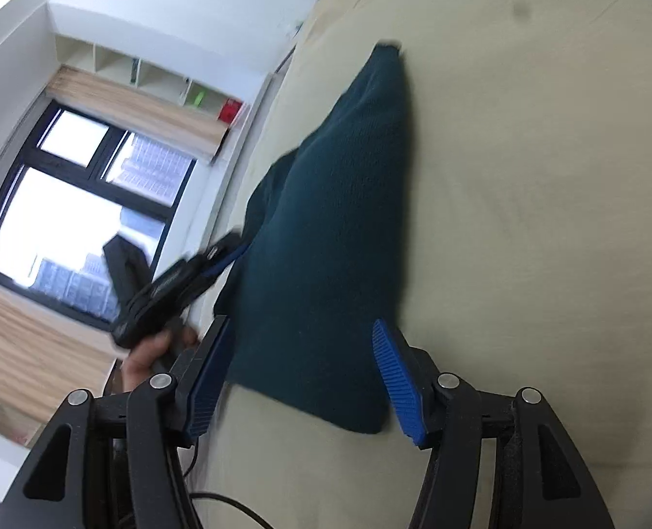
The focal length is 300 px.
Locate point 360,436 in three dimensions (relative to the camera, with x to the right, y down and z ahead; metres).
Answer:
(0.020, 0.089, 0.137)

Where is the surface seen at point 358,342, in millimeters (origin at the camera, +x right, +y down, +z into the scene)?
(17, 41, 156)

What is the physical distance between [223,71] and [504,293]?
7.000ft

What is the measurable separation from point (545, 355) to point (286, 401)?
0.543 feet

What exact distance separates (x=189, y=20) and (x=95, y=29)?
89.2cm

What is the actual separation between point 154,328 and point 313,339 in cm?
17.4

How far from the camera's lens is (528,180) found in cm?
9.6

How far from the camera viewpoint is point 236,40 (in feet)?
4.95

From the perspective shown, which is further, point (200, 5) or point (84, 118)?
point (84, 118)

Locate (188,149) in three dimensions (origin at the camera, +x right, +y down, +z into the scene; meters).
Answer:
(-1.149, -0.970, 2.211)

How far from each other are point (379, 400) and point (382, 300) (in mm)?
52

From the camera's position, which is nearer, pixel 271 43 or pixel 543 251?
pixel 543 251

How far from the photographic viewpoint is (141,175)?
226.5 cm

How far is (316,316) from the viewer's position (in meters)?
0.18

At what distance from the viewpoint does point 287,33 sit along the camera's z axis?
1.49 metres

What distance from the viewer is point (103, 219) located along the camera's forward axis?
2.11 metres

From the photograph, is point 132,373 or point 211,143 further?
point 211,143

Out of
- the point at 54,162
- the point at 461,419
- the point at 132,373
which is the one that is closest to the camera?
the point at 461,419

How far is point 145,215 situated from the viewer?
2.27m

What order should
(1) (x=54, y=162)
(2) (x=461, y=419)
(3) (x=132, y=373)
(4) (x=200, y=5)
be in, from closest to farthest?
(2) (x=461, y=419) < (3) (x=132, y=373) < (4) (x=200, y=5) < (1) (x=54, y=162)

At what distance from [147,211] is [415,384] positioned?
2.76 m

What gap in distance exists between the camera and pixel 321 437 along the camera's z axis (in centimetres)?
15.9

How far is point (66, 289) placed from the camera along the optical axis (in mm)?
1890
